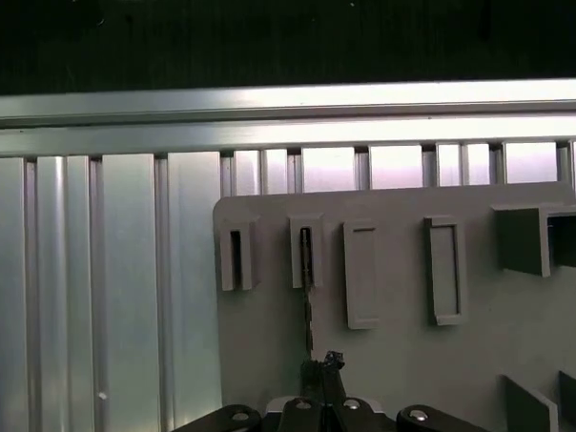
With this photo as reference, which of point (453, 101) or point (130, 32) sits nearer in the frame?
point (453, 101)

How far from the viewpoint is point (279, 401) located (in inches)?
4.84

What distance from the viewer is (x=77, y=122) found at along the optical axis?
228 mm

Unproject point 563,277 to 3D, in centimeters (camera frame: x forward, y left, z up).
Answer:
(21.2, -15.7, -3.6)

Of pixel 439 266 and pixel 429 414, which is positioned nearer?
pixel 429 414

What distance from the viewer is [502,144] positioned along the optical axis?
0.22m

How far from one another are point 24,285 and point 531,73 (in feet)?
4.10

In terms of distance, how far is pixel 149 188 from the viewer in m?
0.22

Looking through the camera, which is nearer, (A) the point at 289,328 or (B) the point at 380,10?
(A) the point at 289,328

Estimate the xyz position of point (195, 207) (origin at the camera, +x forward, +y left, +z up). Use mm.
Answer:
(222, 54, 5)

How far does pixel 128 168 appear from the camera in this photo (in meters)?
0.22

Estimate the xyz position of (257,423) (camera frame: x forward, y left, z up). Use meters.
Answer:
(0.104, 0.008, -0.057)

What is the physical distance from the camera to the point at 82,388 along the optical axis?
0.23m

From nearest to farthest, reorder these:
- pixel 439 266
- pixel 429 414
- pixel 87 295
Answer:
pixel 429 414, pixel 439 266, pixel 87 295

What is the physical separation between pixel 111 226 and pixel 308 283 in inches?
4.83

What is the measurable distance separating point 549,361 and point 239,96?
0.23 metres

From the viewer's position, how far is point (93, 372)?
225mm

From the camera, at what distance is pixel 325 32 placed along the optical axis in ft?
3.41

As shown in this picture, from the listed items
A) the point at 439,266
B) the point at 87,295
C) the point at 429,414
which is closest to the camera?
the point at 429,414

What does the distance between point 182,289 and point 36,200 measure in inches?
4.07

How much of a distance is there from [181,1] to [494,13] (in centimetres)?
87.1

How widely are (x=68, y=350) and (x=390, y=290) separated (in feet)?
0.64

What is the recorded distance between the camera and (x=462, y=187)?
213 mm
